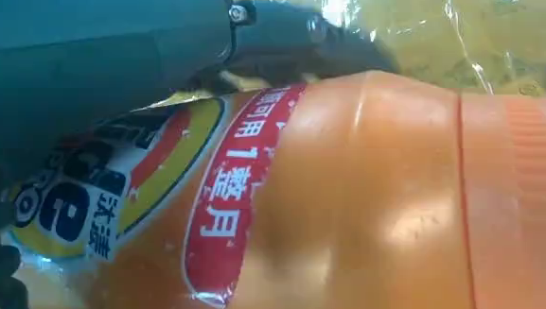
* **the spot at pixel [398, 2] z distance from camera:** 0.226 metres.
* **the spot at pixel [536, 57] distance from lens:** 0.159 metres.
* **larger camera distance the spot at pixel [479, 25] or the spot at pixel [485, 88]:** The spot at pixel [479, 25].
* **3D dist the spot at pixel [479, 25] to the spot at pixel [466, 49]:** 0.018 metres.
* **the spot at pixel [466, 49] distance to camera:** 0.179 metres.
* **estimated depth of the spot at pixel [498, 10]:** 0.186 metres.
